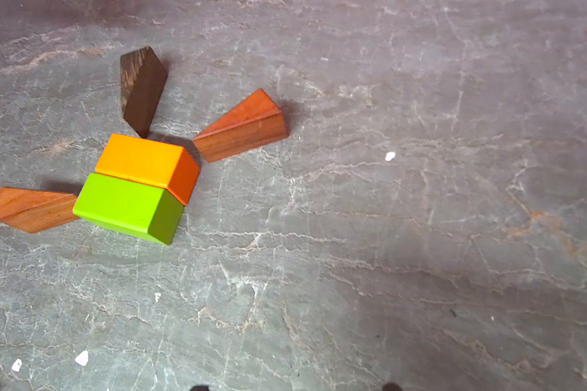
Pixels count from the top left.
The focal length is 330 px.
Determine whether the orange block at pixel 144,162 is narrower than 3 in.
Yes.
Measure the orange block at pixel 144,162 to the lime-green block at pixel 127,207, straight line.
1.2 in.
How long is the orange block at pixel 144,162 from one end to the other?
2.6 in.
